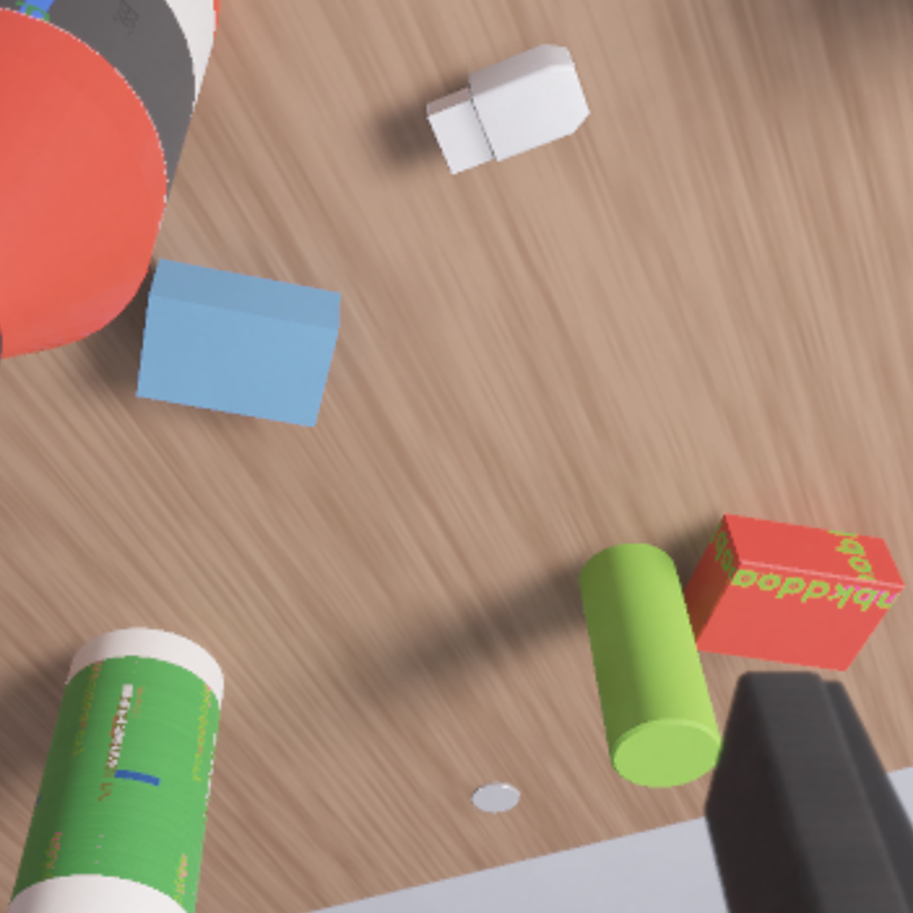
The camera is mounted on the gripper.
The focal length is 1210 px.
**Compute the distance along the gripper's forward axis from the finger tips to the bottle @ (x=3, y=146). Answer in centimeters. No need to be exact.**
13 cm

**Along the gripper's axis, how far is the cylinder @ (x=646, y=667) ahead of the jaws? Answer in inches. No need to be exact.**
9 in

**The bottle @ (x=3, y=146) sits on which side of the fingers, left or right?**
left

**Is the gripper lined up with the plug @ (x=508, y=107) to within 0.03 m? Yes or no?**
no

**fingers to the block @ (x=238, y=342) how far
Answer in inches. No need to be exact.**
11 in

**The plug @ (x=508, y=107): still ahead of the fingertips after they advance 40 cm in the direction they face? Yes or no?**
no

